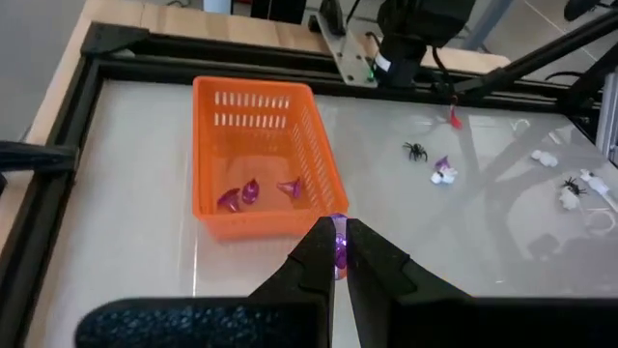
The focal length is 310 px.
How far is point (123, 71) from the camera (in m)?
0.332
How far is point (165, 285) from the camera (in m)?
0.225
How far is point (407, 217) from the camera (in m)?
0.321
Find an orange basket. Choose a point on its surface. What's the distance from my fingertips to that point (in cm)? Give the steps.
Where the fingertips would meet: pixel (340, 231), depth ≈ 11.0 cm
Orange basket: pixel (259, 156), depth ≈ 31.8 cm
Ahead = object depth - fingertip depth = 31.8 - 11.0 = 20.8 cm
Right of the fingertips ≈ -6.4 cm
Down from the fingertips ≈ -4.0 cm
Straight-line distance = sqrt(ahead^2 + right^2 + down^2) = sqrt(20.8^2 + (-6.4)^2 + (-4.0)^2) = 22.1 cm
